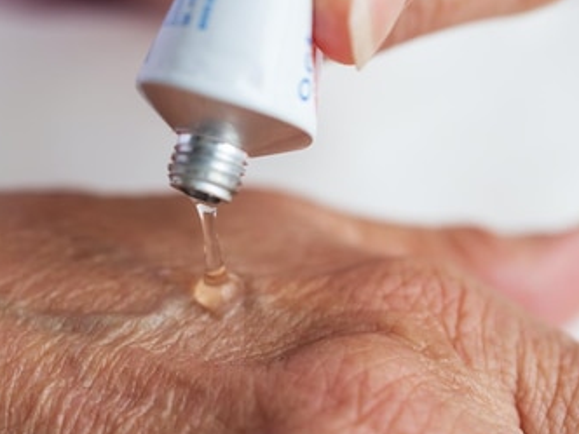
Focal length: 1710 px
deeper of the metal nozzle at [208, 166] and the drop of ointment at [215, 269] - the drop of ointment
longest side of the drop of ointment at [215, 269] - 1.3 cm
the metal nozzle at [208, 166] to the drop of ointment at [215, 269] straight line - 3.0 cm
